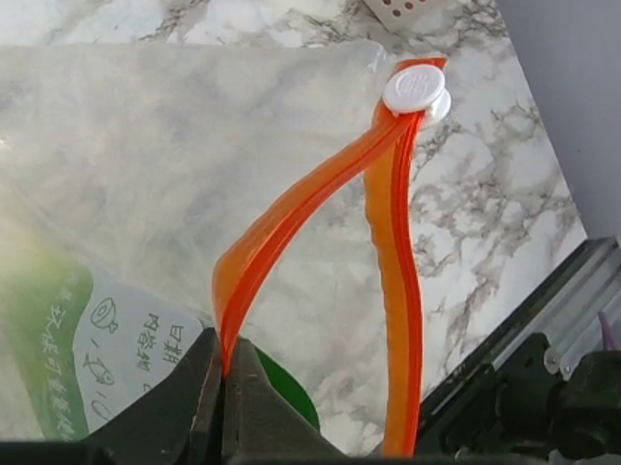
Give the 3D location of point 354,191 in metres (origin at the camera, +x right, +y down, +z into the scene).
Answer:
(0.039, -0.036, 0.539)

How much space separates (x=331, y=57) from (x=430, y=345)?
0.939ft

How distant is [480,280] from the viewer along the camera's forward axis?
2.064 ft

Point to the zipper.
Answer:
(282, 221)

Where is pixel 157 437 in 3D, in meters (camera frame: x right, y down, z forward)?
(-0.021, 0.029, 0.077)

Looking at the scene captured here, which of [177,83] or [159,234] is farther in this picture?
[177,83]

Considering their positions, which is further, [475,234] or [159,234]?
[475,234]

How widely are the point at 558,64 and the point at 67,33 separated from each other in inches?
22.73

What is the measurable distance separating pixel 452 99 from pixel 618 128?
226mm

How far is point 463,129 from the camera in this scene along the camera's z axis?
0.648 metres

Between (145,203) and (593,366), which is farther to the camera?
(593,366)

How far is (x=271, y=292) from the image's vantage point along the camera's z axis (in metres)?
0.465

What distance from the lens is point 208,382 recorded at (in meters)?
0.103

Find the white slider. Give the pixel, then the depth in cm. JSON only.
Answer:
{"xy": [415, 89], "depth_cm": 14.5}

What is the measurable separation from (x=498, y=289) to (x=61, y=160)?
18.52 inches

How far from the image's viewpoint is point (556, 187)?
0.744 metres

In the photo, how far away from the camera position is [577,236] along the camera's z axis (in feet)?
2.480

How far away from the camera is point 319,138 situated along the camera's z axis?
50.6 centimetres

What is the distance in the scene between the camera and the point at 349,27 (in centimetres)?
56.7
